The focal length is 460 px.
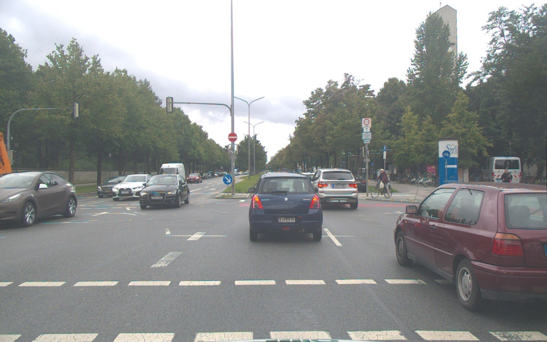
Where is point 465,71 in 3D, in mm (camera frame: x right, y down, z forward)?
(24750, -12056, 60533)

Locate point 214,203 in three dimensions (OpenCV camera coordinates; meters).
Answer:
(-3.07, 1.62, 22.14)

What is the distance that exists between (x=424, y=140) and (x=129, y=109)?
30.5m

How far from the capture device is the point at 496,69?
62.3 m

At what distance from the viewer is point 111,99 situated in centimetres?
4017

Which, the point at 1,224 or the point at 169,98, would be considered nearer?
the point at 1,224

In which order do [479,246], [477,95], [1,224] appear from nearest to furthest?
[479,246]
[1,224]
[477,95]

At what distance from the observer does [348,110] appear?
1912 inches

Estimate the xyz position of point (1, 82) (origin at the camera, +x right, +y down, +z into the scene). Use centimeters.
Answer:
(-2350, -697, 3912)

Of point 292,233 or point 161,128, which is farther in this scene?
point 161,128

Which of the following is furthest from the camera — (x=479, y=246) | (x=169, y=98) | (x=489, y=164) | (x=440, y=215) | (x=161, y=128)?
(x=161, y=128)

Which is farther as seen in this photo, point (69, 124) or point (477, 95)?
point (477, 95)

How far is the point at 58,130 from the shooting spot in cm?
3866

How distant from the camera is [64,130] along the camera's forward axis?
1577 inches

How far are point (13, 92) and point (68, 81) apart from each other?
15.0ft

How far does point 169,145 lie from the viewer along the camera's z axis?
215 ft

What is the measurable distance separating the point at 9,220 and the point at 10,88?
3139 centimetres

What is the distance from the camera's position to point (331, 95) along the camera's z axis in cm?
5264

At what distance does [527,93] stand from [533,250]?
39215 millimetres

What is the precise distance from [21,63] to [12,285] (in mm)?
39845

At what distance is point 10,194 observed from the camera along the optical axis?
13.6 m

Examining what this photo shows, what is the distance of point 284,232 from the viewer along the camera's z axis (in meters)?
9.56

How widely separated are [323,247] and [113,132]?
117 feet
